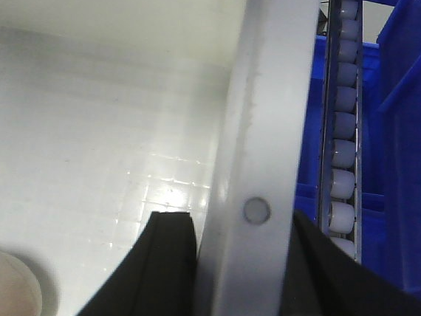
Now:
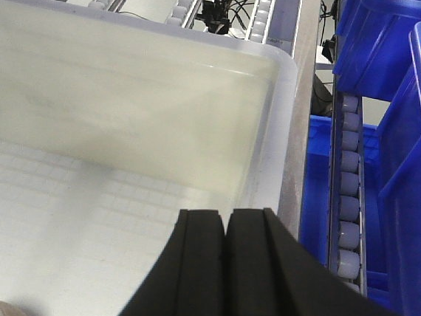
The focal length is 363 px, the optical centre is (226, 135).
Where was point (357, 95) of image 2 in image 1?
out of view
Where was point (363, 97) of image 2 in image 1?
[364, 2]
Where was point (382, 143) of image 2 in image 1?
[383, 52]
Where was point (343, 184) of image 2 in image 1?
[339, 100]
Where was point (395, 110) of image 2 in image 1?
[401, 12]
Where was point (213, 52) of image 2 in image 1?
out of view
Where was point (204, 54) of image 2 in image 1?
out of view
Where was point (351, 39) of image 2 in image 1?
out of view
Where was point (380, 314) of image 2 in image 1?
on the gripper
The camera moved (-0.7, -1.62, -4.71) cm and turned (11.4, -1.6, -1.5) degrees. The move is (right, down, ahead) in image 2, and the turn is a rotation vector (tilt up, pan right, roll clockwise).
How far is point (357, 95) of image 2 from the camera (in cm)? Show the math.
Same point in image 1: out of view, so can't triangulate
Depth by eye ≈ 55.3 cm
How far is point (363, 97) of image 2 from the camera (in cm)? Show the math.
Same point in image 1: (364, 2)
Lens distortion: small
Corrected for the turn = (364, 2) rotated by (-11.4, 1.6, 1.5) degrees = (371, 82)
Parallax in y = 82 − 97 = -15 px
Pixels from centre = 82 − 135 = -53 px
Depth = (focal length × move down − pixels from centre × move ahead) / parallax = (363 × (-1.62) − (-53) × (-4.71)) / (-15) = (-588.06 − 249.63) / (-15) = -837.69 / (-15) = 55.8 cm
